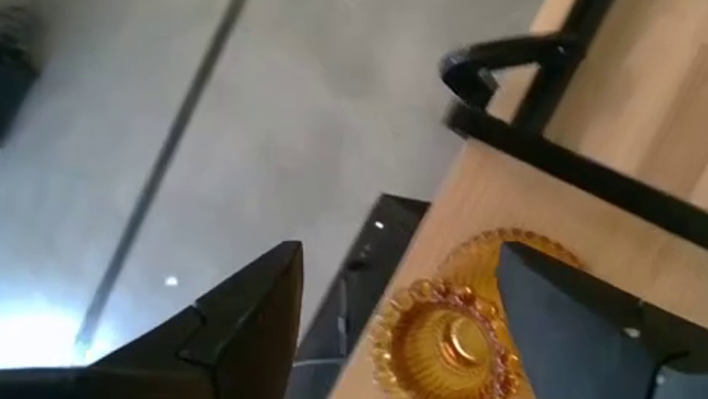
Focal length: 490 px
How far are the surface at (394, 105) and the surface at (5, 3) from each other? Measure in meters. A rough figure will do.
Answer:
Approximately 2.07 meters.
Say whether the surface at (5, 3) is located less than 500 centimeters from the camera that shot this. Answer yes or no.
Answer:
Yes.
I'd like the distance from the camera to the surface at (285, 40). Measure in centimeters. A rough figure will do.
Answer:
Approximately 152 centimeters.
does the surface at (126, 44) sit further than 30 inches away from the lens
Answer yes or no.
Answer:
Yes.
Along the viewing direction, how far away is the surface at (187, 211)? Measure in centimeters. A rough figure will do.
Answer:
Approximately 167 centimeters.
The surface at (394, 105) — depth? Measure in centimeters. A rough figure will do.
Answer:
Approximately 133 centimeters.
